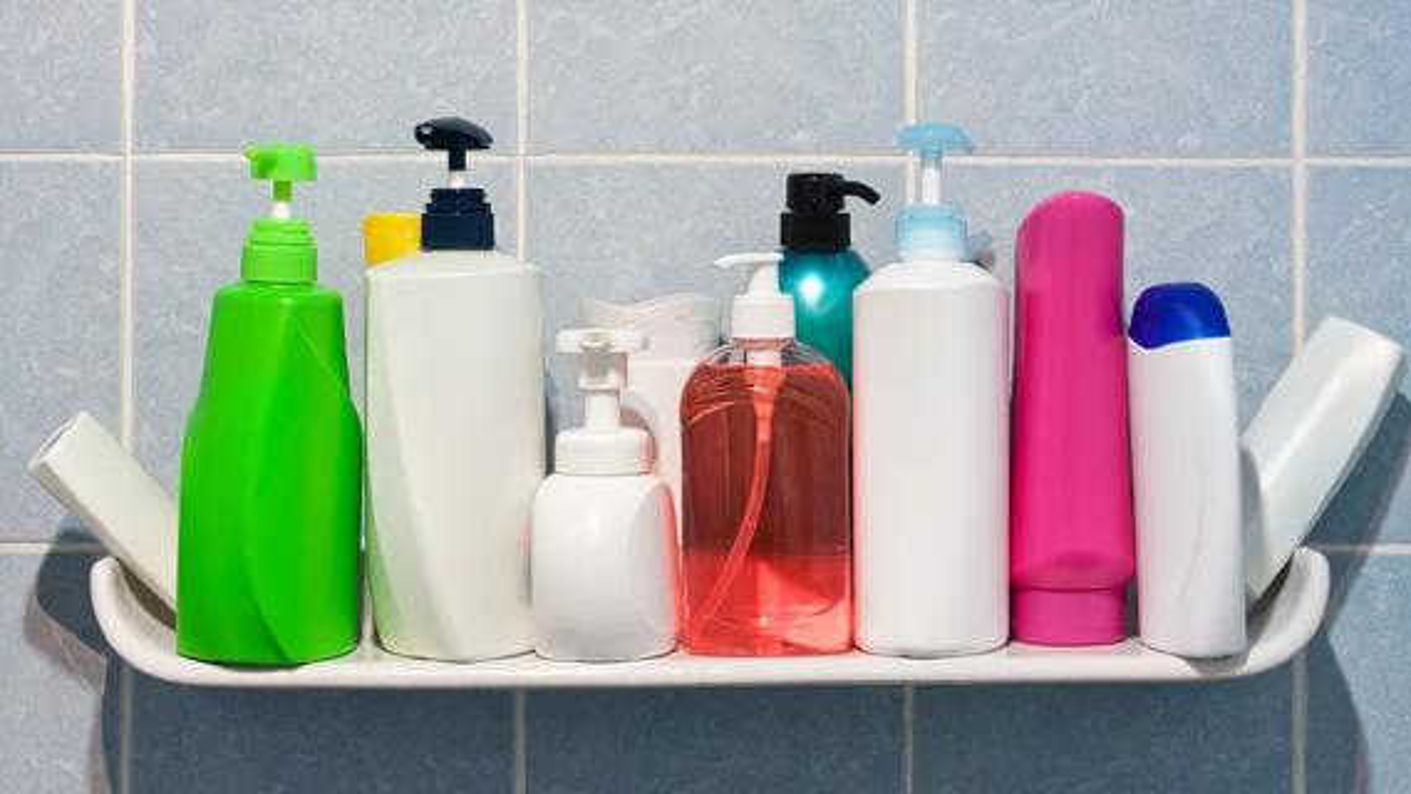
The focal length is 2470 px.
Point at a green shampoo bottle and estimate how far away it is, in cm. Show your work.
Pixel: (271, 455)
Endpoints: (261, 663), (286, 147)
Apparent size = √((286 - 261)² + (663 - 147)²) = 517 px
Real size ≈ 21.9 cm
Depth = focal length · real size / apparent size = 2470 · 21.9 / 517 = 104.6 cm
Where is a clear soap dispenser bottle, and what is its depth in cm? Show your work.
Pixel: (767, 487)
Endpoints: (762, 254), (767, 651)
Apparent size = √((767 - 762)² + (651 - 254)²) = 397 px
Real size ≈ 17.3 cm
Depth = focal length · real size / apparent size = 2470 · 17.3 / 397 = 107.6 cm
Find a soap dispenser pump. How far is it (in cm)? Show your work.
Pixel: (455, 423)
Endpoints: (450, 656), (455, 120)
Apparent size = √((455 - 450)² + (656 - 120)²) = 536 px
Real size ≈ 22.8 cm
Depth = focal length · real size / apparent size = 2470 · 22.8 / 536 = 105.1 cm
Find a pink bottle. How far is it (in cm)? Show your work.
Pixel: (1070, 428)
Endpoints: (1070, 194), (1070, 641)
Apparent size = 641 - 194 = 447 px
Real size ≈ 19.4 cm
Depth = focal length · real size / apparent size = 2470 · 19.4 / 447 = 107.2 cm
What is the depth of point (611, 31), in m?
1.184
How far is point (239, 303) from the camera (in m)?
1.048
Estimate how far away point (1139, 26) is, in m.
1.192
